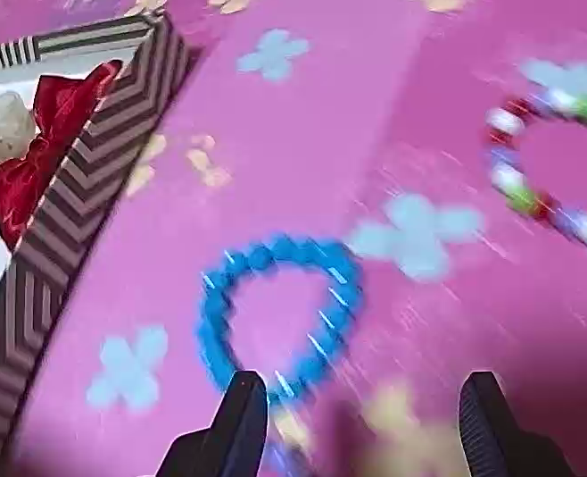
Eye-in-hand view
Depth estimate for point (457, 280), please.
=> The image puts point (457, 280) at a depth of 173 millimetres.
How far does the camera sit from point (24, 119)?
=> The camera sees point (24, 119) at a depth of 284 millimetres.
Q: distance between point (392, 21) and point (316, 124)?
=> The direct distance between point (392, 21) and point (316, 124) works out to 72 millimetres.
